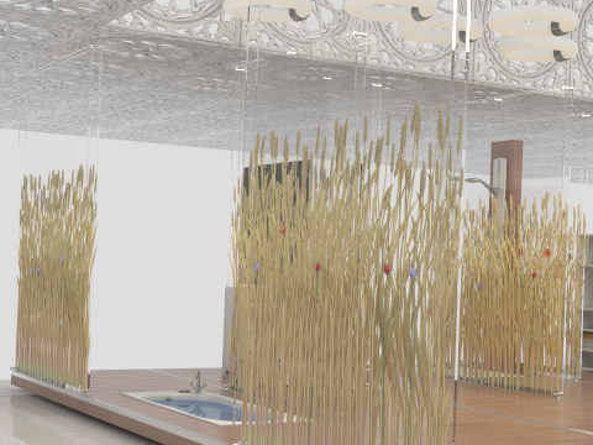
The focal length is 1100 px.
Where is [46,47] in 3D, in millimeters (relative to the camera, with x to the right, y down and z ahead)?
(-2123, -1481, 9351)

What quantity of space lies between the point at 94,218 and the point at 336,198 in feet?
11.4

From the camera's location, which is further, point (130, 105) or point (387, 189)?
point (130, 105)

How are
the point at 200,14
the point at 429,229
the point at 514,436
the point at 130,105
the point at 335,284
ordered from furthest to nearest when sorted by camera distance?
the point at 130,105 → the point at 200,14 → the point at 514,436 → the point at 335,284 → the point at 429,229

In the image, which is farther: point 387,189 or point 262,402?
point 262,402

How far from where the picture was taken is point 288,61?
5.62m

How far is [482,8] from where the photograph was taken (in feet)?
34.2

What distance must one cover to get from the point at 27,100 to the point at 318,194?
4975 millimetres

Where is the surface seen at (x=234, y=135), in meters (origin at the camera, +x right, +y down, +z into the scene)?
(-0.50, -0.70, 8.86)

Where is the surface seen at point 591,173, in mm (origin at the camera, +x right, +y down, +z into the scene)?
(5066, -835, 18876)

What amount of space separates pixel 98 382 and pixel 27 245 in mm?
1353

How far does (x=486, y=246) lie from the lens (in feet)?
32.6

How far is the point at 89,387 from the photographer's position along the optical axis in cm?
814

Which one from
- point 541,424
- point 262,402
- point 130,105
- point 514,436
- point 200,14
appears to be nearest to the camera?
point 262,402

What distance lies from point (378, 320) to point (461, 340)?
5.52m

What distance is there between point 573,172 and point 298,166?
5.95m

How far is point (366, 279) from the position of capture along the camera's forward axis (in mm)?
4905

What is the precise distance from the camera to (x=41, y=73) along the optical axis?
9236 millimetres

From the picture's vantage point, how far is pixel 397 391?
4.66 meters

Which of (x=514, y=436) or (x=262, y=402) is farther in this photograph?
(x=514, y=436)

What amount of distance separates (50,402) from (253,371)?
3.66 m

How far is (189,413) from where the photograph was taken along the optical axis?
25.1ft

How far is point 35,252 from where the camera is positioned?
9161 mm
